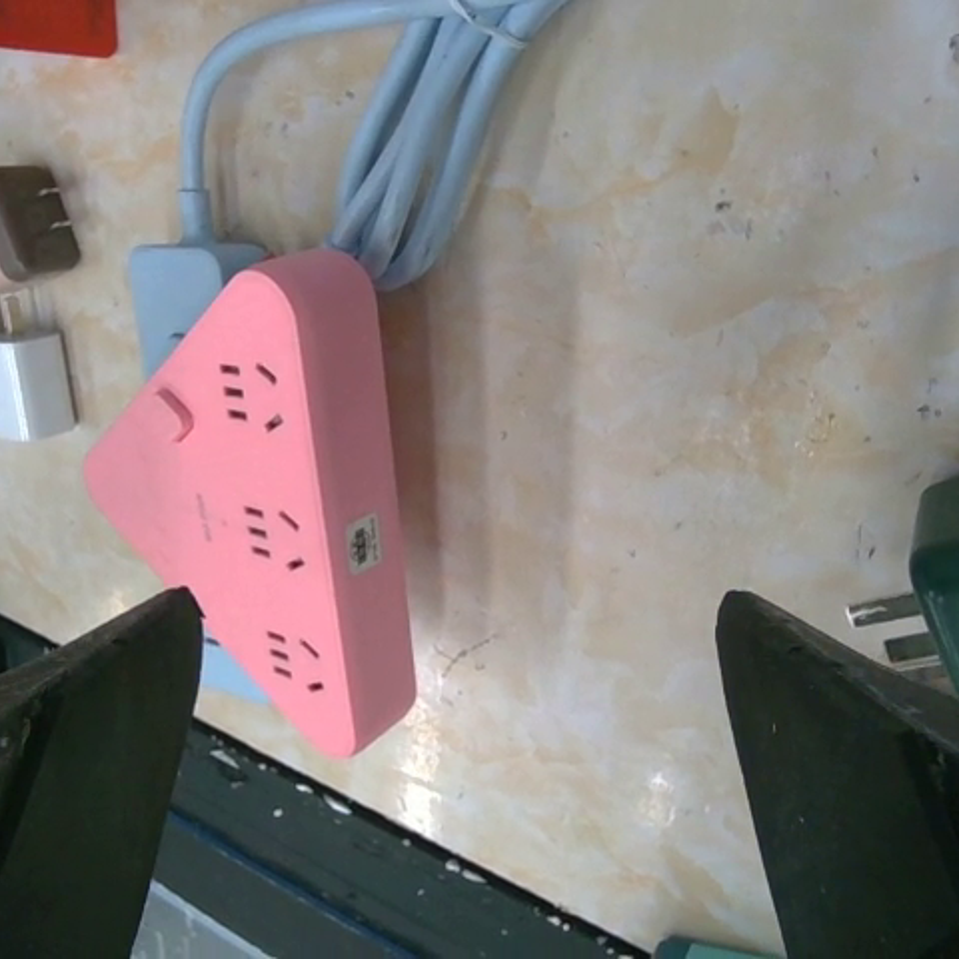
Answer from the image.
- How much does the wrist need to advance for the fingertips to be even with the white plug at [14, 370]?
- 0.181 m
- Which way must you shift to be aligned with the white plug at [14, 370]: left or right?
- left
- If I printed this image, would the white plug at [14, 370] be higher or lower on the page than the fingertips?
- higher
